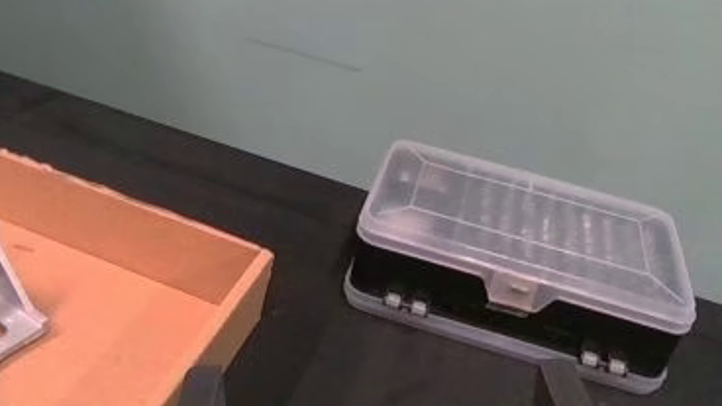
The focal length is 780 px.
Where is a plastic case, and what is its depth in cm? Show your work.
Location: (487, 253)
Endpoints: (362, 216), (693, 314)
Span in the image = √((693 - 362)² + (314 - 216)²) = 345 px
Actual span ≈ 15.3 cm
Distance from the camera = focal length × actual span / span in the image = 780 × 15.3 / 345 = 34.6 cm
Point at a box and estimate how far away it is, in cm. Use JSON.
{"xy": [148, 293], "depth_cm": 36.0}
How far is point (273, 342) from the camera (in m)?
0.35
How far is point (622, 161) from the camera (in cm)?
69.1
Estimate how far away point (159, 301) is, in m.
0.36
